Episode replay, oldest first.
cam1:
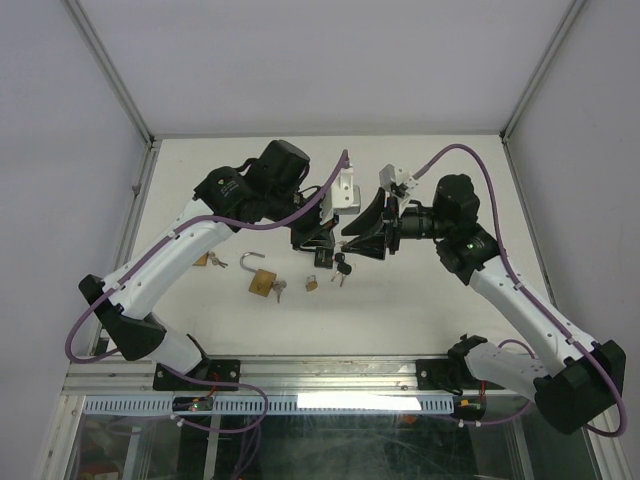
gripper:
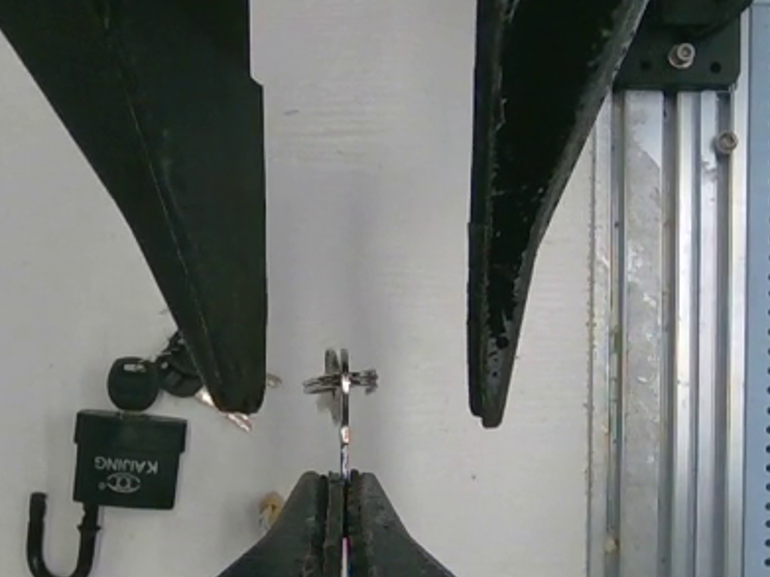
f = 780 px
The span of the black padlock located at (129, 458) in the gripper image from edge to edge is 5.1 cm.
